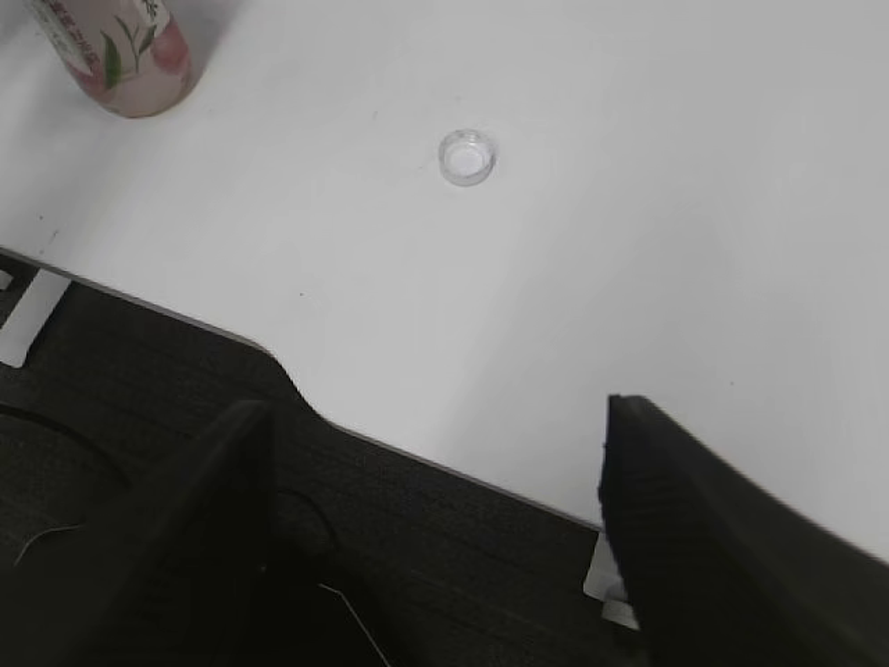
how far ahead along the gripper direction is the bottle
I need it in metres. Digits only. 0.273
Need the left-right offset of the bottle wrt the fingertips. I need it in metres. 0.155 left
For the tool to point directly at the bottle, does it move up or down in the camera picture? up
